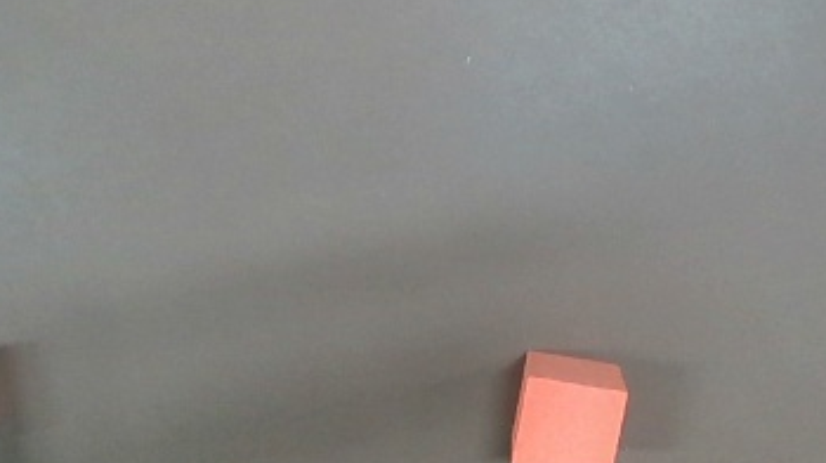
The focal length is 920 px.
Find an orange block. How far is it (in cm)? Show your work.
Position in the image: (567, 435)
Edges: (517, 409), (622, 426)
Apparent size = √((622 − 517)² + (426 − 409)²) = 106 px
Physical size ≈ 6.4 cm
Depth = focal length × physical size / apparent size = 920 × 6.4 / 106 = 55.5 cm
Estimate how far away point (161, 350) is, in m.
0.610
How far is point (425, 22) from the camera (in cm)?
59.7
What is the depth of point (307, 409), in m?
0.611
